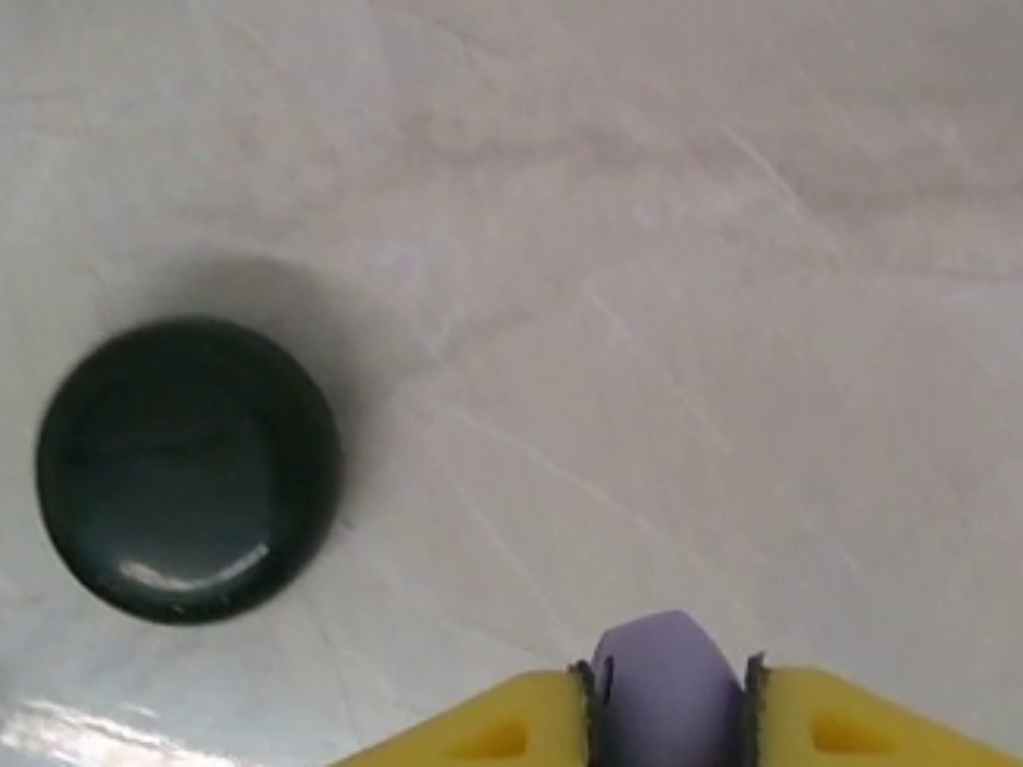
Query: Find the black case at (189, 468) in the image. Is the bud to the right or left of it?
1: left
2: right
Result: 2
Query: In this gripper camera view, is the black case at (189, 468) too wide to fit between fingers that open to 1 in?
1: Yes
2: No
Result: 1
Query: If the black case at (189, 468) is the reference, is the bud farther from the camera or closer?
1: closer
2: farther
Result: 1
